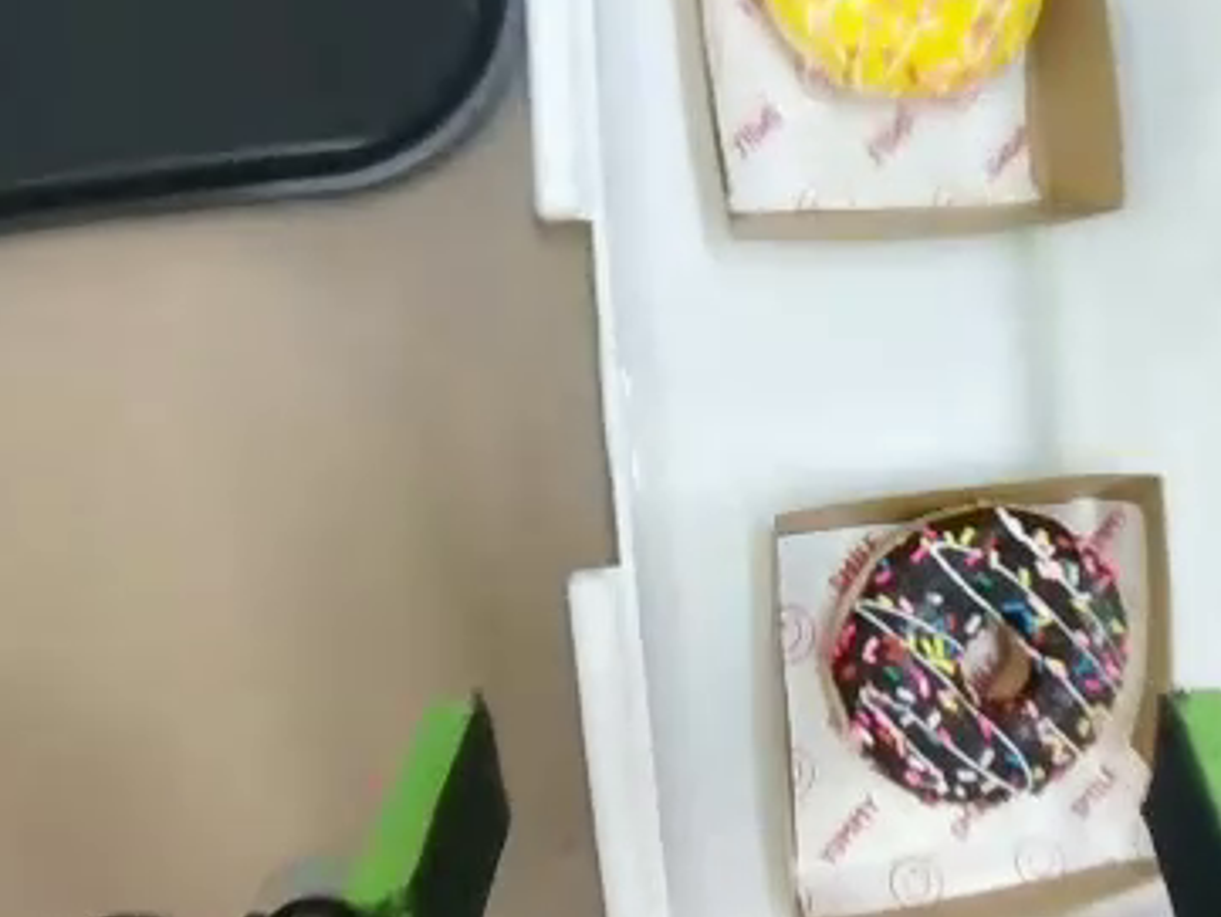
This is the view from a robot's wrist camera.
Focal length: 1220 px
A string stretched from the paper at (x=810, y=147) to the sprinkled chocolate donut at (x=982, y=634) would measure 15.4 cm.
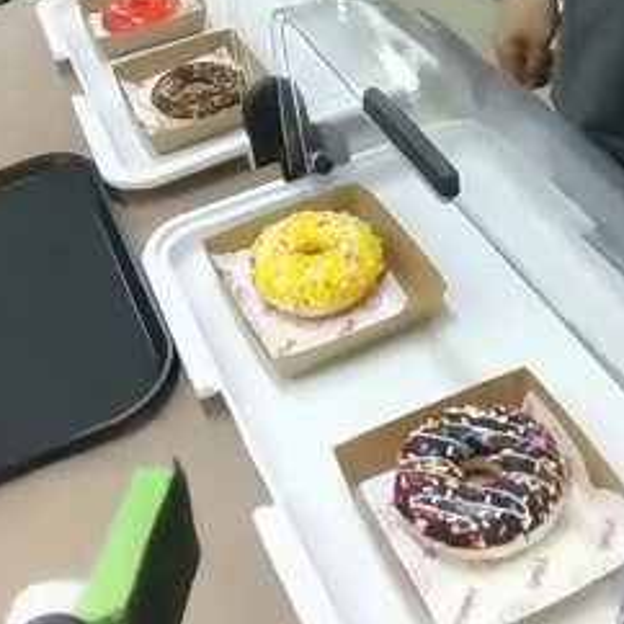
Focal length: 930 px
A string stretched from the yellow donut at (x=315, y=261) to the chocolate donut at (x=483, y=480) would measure 20.4 cm.
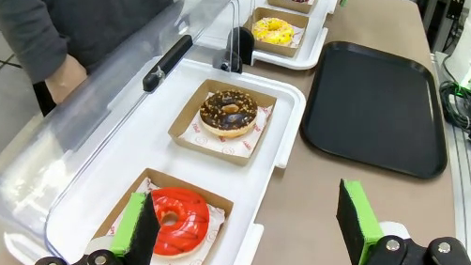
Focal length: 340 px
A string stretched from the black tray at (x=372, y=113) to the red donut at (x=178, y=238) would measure 41.3 cm.
